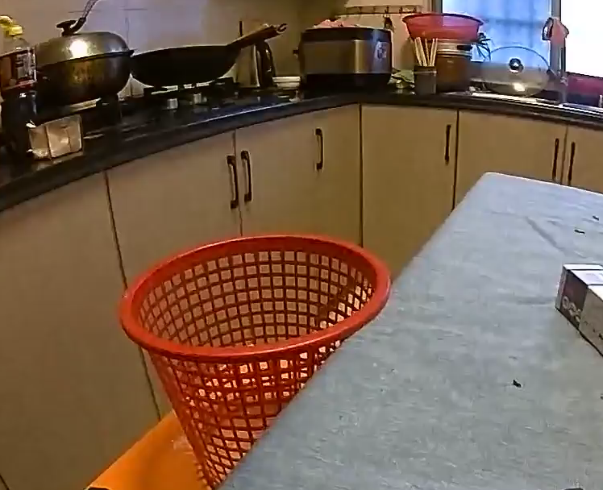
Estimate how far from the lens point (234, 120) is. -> ~113.3 cm.
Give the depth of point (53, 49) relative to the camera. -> ~94.2 cm.
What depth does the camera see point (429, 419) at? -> ~22.7 cm.
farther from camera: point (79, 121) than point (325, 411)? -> Yes.
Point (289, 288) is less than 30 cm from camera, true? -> No.
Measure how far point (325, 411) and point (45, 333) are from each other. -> ~67.1 cm.
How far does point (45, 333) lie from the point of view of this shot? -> ~74.1 cm.
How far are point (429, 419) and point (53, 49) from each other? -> ~108.2 cm.
